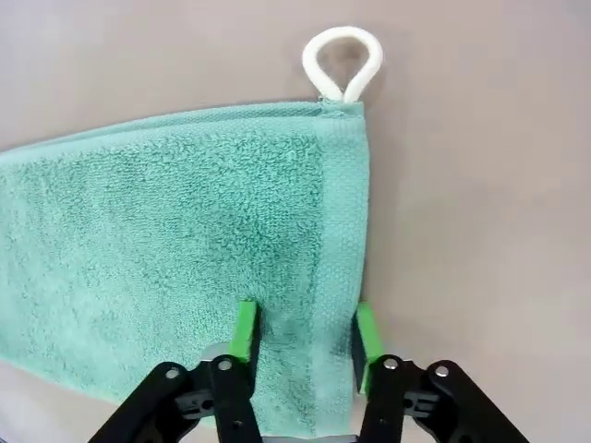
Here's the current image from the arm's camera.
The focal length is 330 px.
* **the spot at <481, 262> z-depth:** 0.14 m
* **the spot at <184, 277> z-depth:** 0.15 m
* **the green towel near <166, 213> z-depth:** 0.14 m
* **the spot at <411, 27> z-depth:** 0.11 m
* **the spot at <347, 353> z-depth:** 0.14 m
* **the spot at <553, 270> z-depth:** 0.13 m
